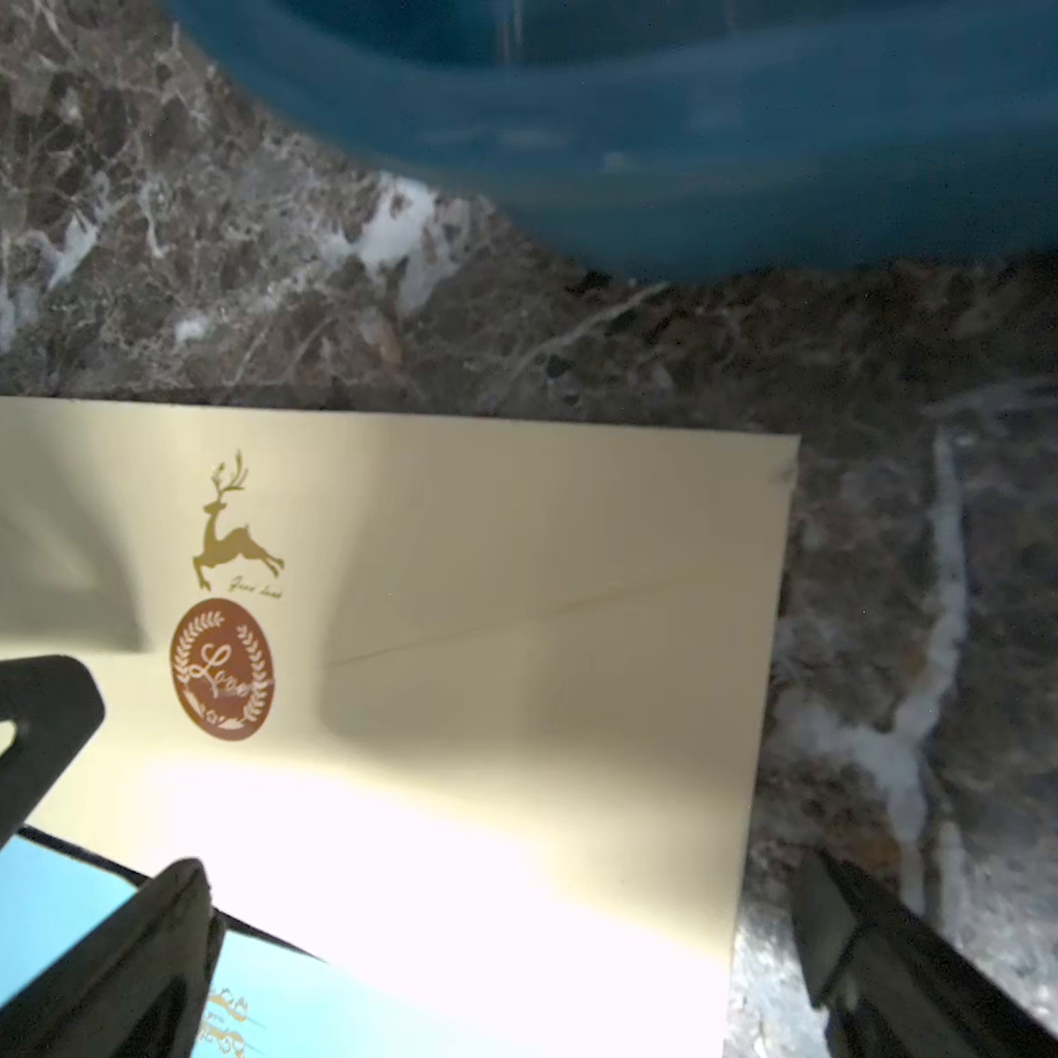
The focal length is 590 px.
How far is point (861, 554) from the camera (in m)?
0.091
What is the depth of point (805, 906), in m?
0.091
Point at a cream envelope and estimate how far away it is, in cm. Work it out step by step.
Location: (420, 637)
Edge pixels: (334, 962), (364, 414)
Size in pixels = √((364 - 334)² + (962 - 414)²) = 549 px
Physical size ≈ 11.4 cm
Depth = focal length · physical size / size in pixels = 590 · 11.4 / 549 = 12.3 cm
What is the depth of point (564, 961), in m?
0.114
